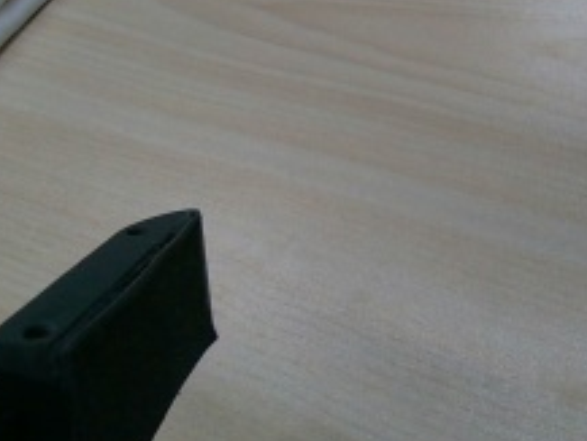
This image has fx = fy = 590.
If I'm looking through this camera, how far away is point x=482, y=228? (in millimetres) Somewhere near 130 millimetres.
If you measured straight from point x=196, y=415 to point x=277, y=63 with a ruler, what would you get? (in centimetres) Roughly 10.3 centimetres in a straight line.
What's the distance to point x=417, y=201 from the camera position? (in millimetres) Looks like 139 millimetres.
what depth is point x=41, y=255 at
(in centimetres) It's about 16.7 centimetres away.
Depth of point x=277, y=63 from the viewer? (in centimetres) Estimated at 18.1 centimetres.
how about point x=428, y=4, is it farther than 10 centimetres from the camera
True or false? True.
